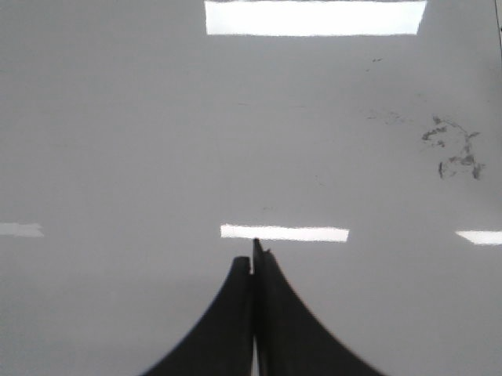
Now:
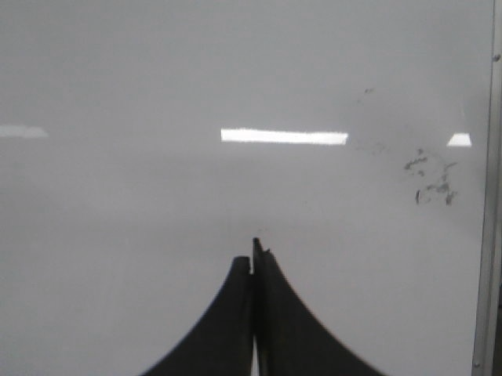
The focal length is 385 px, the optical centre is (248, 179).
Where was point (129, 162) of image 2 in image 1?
[122, 133]
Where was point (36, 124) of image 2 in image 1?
[28, 94]
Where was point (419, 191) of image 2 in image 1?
[441, 163]
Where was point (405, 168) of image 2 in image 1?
[423, 138]
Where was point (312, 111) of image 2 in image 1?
[318, 81]
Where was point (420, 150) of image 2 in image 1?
[438, 120]
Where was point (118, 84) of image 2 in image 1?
[118, 56]
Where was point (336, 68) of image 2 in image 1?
[340, 39]
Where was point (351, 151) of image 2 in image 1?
[362, 121]
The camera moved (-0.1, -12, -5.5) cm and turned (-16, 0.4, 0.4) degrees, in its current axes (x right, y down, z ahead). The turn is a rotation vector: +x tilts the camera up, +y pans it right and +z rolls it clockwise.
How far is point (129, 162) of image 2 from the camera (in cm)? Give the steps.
In image 1: (122, 133)
Lens distortion: small
With the camera's turn undone = (122, 133) rotated by (16, -0.4, -0.4) degrees = (108, 18)
Shift in y = 18 - 162 = -144 px
Pixels from centre = 18 - 179 = -161 px
Depth = (focal length × move down - pixels from centre × move ahead) / shift = (385 × (-12) - (-161) × (-5.5)) / (-144) = (-4620 - 885.5) / (-144) = -5505.5 / (-144) = 38.2 cm
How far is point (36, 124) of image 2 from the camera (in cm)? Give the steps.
In image 1: (28, 94)
Lens distortion: small
With the camera's turn undone = (28, 94) rotated by (16, -0.4, -0.4) degrees = (-1, -28)
Shift in y = -28 - 124 = -152 px
Pixels from centre = -28 - 179 = -207 px
Depth = (focal length × move down - pixels from centre × move ahead) / shift = (385 × (-12) - (-207) × (-5.5)) / (-152) = (-4620 - 1138.5) / (-152) = -5758.5 / (-152) = 37.9 cm
